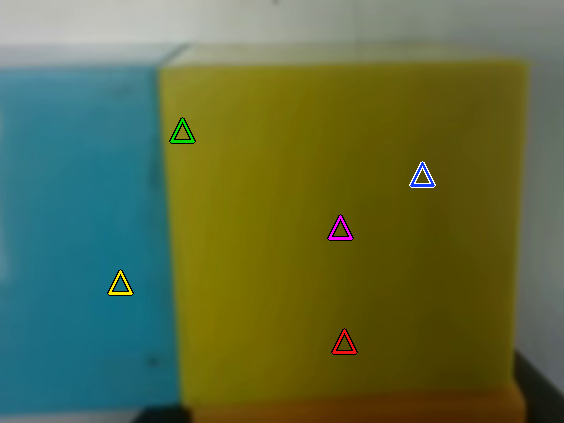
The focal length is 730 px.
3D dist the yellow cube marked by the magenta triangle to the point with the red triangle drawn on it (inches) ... 0.5
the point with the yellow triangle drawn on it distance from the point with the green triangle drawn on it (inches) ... 0.8
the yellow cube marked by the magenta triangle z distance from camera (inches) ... 3.3
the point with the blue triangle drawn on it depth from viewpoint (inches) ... 3.2
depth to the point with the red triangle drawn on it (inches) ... 3.4
